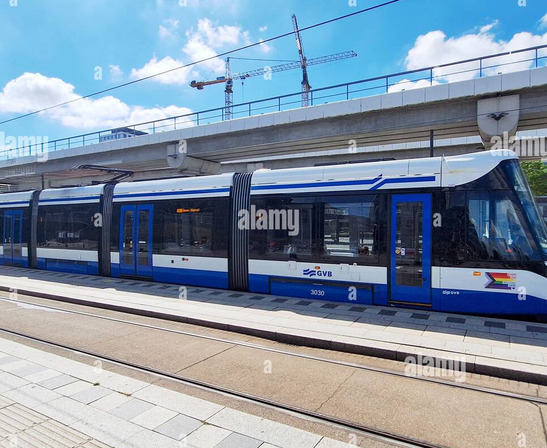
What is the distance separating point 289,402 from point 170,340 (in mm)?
3284

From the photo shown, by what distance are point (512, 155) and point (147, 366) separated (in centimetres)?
815

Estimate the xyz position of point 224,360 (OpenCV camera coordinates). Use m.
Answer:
(-0.80, 2.21, 6.09)

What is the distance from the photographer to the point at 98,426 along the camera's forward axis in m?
3.90

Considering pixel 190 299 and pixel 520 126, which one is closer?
pixel 190 299

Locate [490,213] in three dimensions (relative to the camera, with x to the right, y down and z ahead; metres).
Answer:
(4.53, -0.21, 8.10)

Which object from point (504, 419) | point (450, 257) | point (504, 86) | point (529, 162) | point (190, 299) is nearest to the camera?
point (504, 419)

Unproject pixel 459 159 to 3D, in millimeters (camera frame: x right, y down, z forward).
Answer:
(4045, -1392, 8526)

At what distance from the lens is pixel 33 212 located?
52.5 ft

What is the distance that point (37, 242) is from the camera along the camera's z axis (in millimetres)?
16017

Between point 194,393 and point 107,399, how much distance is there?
1.05 metres

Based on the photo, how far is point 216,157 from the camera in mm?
29416

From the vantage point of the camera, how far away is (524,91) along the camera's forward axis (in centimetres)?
1710

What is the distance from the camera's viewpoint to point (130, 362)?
5846 mm

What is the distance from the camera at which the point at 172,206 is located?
12.3 meters

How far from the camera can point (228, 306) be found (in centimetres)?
947

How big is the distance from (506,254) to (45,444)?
837 cm

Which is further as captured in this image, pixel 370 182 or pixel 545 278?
pixel 370 182

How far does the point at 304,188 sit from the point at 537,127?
16915mm

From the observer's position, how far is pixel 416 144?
2913 cm

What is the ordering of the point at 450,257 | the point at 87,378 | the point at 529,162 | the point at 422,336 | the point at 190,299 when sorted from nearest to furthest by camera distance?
the point at 87,378, the point at 422,336, the point at 450,257, the point at 190,299, the point at 529,162

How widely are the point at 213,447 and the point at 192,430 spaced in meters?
0.42

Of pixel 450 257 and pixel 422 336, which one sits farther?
pixel 450 257
